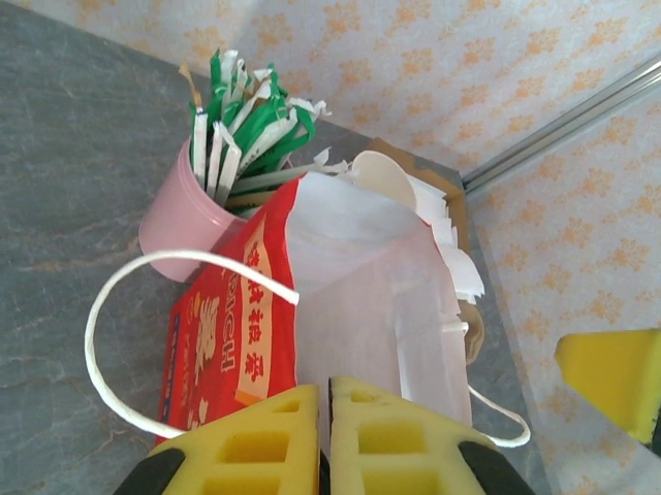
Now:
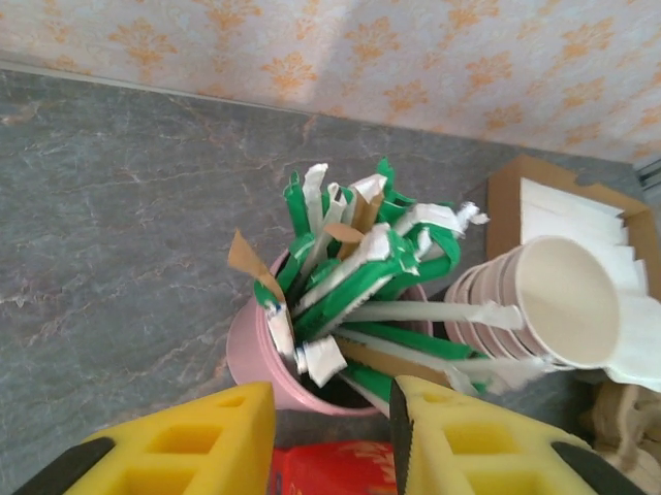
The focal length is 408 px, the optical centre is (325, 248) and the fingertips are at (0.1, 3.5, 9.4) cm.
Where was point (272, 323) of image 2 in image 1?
[196, 130]
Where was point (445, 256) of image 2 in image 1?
[306, 134]
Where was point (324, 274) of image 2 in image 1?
[231, 116]
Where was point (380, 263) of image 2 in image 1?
[265, 106]
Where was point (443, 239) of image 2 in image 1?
[305, 121]
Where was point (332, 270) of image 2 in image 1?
[236, 113]
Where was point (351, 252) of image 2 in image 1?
[249, 100]
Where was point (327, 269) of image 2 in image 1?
[234, 108]
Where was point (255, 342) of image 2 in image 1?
[175, 195]
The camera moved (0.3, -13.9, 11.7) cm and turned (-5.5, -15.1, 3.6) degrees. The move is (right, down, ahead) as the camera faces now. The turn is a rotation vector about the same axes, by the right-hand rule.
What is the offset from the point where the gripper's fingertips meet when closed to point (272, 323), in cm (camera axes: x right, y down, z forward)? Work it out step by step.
In image 1: (196, 130)
Lens distortion: small
Corrected for the turn = (196, 130) rotated by (5.5, 15.1, -3.6) degrees = (297, 98)
Parallax in y = 98 - 323 = -225 px
Pixels from centre = 98 - 248 = -150 px
Depth = (focal length * move down - pixels from centre * move ahead) / parallax = (408 * (-13.9) - (-150) * 11.7) / (-225) = (-5671.2 - (-1755)) / (-225) = -3916.2 / (-225) = 17.4 cm
Right of the camera = (x - centre x) * depth / focal length = (272 - 325) * 17.4 / 408 = -2.3 cm
Down from the camera = (y - centre y) * depth / focal length = (323 - 248) * 17.4 / 408 = 3.2 cm
Offset = (right, down, depth) - fingertips = (-2.3, 3.2, 17.4) - (0.1, 3.5, 9.4) = (-2.4, -0.3, 8.0) cm
Is that point where the fingertips would close? no
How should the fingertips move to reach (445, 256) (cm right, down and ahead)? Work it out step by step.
In image 1: (306, 134)
Lens distortion: small
Corrected for the turn = (306, 134) rotated by (5.5, 15.1, -3.6) degrees = (407, 85)
Parallax in y = 85 - 256 = -171 px
Pixels from centre = 85 - 248 = -163 px
Depth = (focal length * move down - pixels from centre * move ahead) / parallax = (408 * (-13.9) - (-163) * 11.7) / (-171) = (-5671.2 - (-1907.1)) / (-171) = -3764.1 / (-171) = 22.0 cm
Right of the camera = (x - centre x) * depth / focal length = (445 - 325) * 22.0 / 408 = 6.5 cm
Down from the camera = (y - centre y) * depth / focal length = (256 - 248) * 22.0 / 408 = 0.4 cm
Offset = (right, down, depth) - fingertips = (6.5, 0.4, 22.0) - (0.1, 3.5, 9.4) = (6.4, -3.1, 12.6) cm
Is that point where the fingertips would close? no
